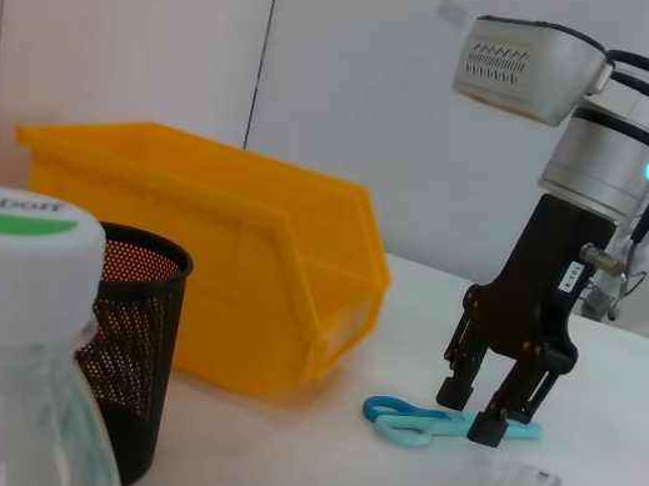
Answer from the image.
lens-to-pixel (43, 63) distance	545 mm
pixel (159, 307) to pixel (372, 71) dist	564 mm
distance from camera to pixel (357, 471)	402 mm
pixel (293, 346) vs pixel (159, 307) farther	Pixel (293, 346)
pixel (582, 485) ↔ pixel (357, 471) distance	140 mm
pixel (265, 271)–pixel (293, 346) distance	45 mm
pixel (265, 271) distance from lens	414 mm
